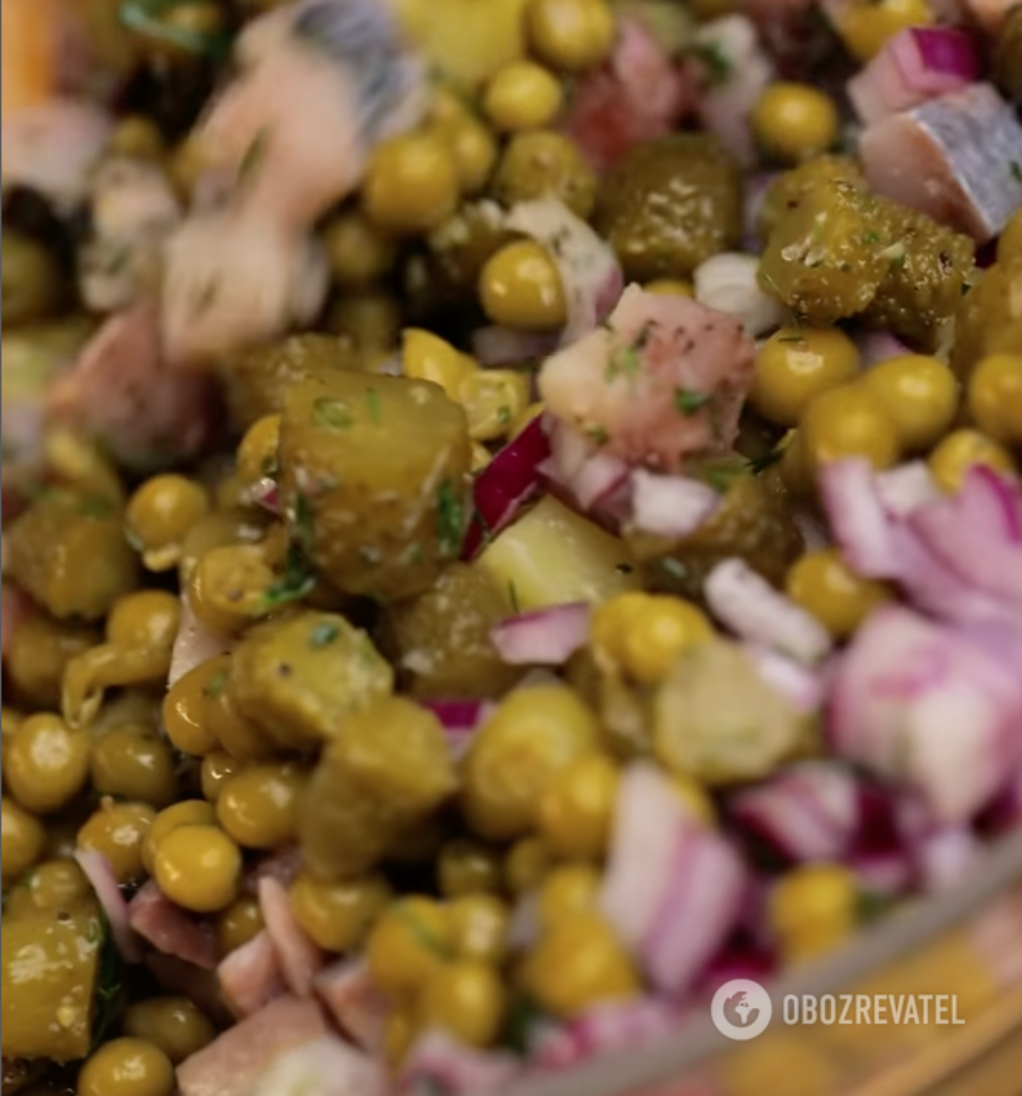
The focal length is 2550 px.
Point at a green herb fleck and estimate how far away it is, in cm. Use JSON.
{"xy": [105, 981], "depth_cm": 25.6}
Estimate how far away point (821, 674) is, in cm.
21.2
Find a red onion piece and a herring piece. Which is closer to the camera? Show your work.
Red onion piece: at (670, 882), depth ≈ 19.8 cm
Herring piece: at (237, 284), depth ≈ 26.7 cm
Compare the depths: 19.8 < 26.7
Closer: red onion piece
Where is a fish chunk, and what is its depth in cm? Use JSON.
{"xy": [653, 380], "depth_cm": 24.1}
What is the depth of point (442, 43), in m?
0.28
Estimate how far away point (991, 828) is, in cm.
19.9
